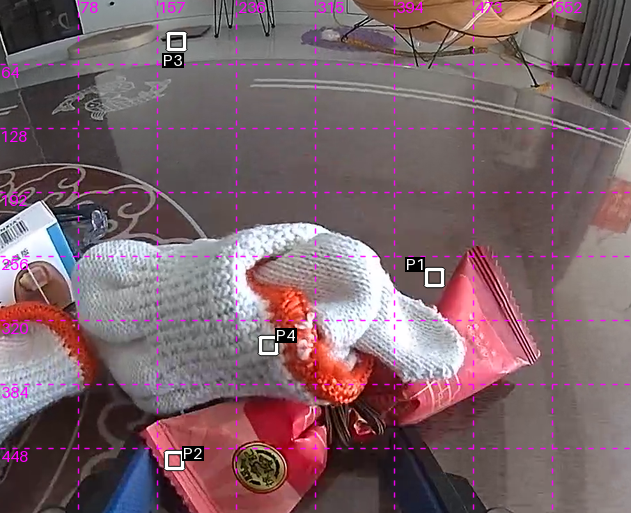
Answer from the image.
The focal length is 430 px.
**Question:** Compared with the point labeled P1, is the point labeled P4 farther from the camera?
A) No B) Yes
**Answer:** A) No

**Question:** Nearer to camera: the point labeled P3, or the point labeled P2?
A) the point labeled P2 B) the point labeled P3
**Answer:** A) the point labeled P2

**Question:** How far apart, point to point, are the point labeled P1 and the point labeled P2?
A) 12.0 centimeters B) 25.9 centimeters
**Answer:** A) 12.0 centimeters

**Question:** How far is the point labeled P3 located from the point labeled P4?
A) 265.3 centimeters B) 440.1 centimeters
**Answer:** A) 265.3 centimeters

